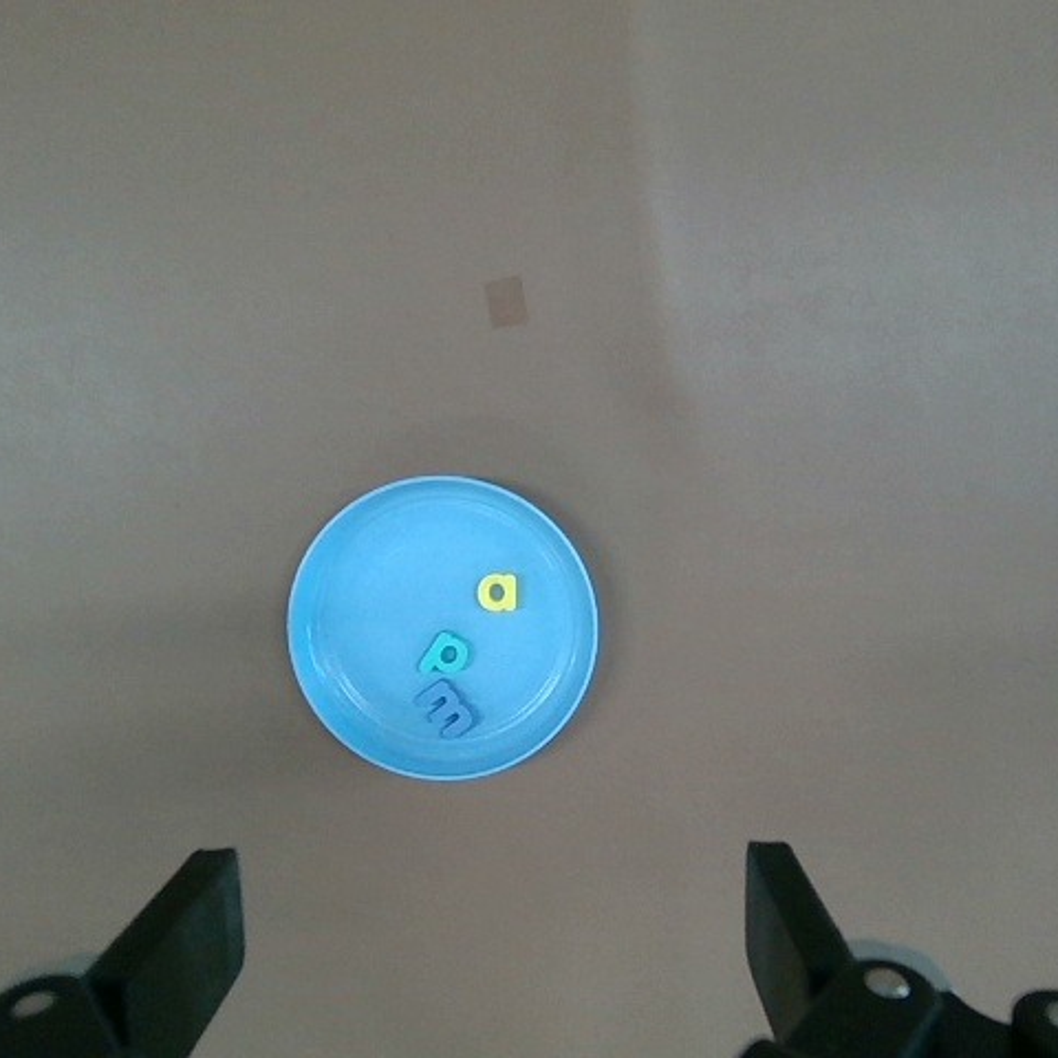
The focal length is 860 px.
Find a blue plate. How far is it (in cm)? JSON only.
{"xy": [439, 682], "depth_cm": 56.5}
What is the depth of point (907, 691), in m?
0.572
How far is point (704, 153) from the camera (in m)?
0.532
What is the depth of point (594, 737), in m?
0.577
